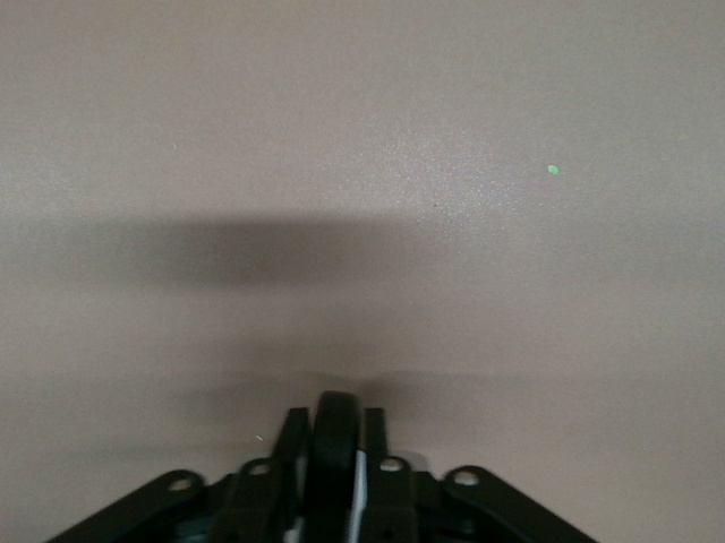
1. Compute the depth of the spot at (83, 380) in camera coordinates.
8 inches.
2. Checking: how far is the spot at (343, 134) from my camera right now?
7 inches.
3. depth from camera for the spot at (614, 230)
7 inches.
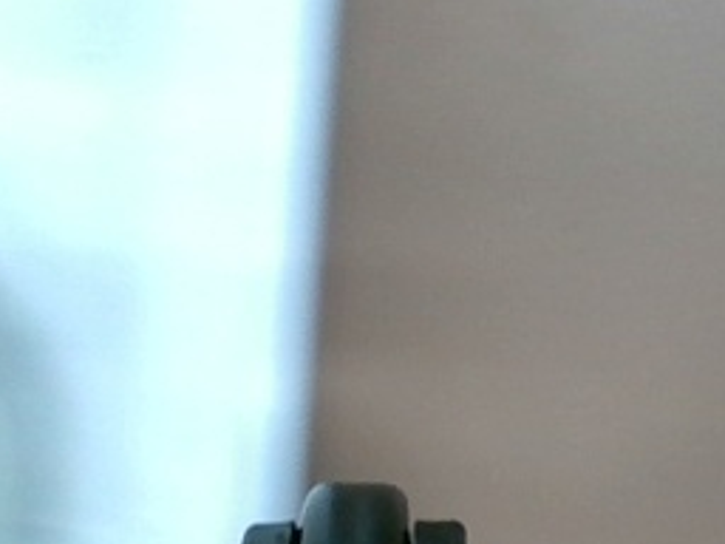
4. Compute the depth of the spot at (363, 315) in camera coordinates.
13 inches.
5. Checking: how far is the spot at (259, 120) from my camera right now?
13 inches.
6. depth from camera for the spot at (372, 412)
14 inches.
